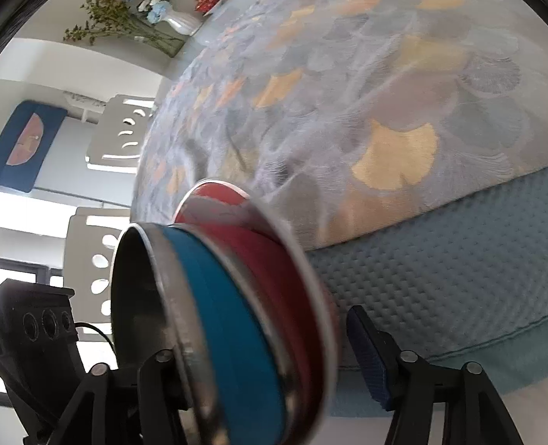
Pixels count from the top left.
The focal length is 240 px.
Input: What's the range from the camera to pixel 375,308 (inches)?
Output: 4.4 inches
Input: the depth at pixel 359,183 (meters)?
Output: 0.132 meters
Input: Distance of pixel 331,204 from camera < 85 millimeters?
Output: no
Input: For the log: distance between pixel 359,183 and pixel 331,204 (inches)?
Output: 0.9 inches
